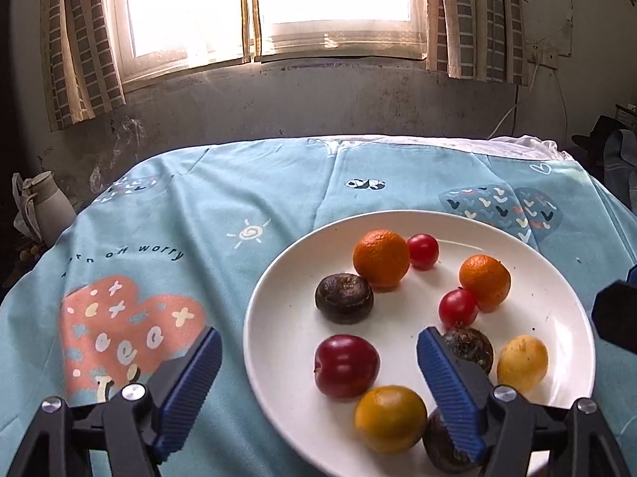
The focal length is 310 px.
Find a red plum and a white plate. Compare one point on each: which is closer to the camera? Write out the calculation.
Red plum: at (347, 365), depth ≈ 16.4 cm
White plate: at (558, 276), depth ≈ 20.7 cm
Depths: 16.4 < 20.7
Closer to the camera: red plum
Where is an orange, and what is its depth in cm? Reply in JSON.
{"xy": [381, 258], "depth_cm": 23.8}
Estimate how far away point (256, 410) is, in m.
0.173
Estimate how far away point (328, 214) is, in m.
0.333
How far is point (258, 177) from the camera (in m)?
0.448
